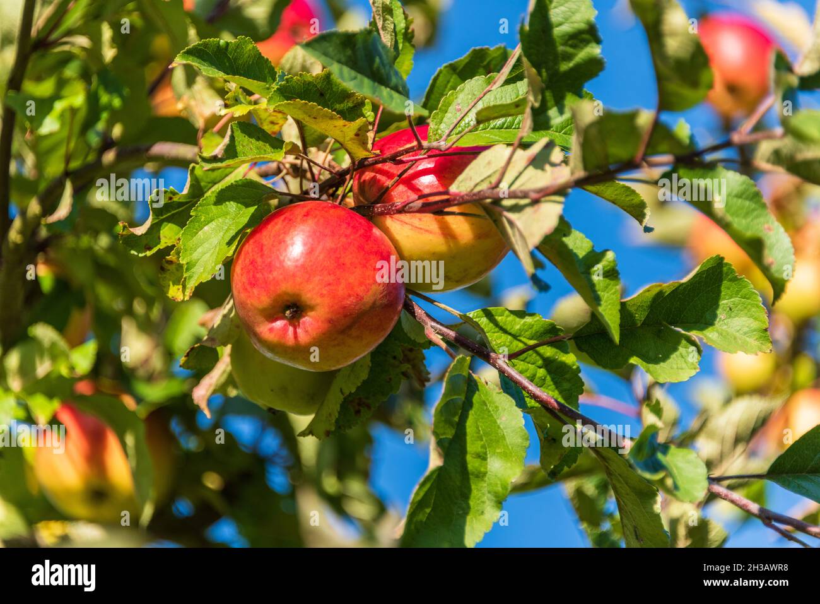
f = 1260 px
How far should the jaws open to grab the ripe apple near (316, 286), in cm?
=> 6.8 cm
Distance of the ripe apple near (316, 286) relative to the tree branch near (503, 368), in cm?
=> 8.5 cm
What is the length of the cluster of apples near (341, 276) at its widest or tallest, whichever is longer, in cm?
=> 13.5 cm
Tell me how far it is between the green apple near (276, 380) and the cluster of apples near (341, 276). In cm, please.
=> 8.9 cm
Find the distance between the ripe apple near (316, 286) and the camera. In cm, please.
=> 50.6 cm
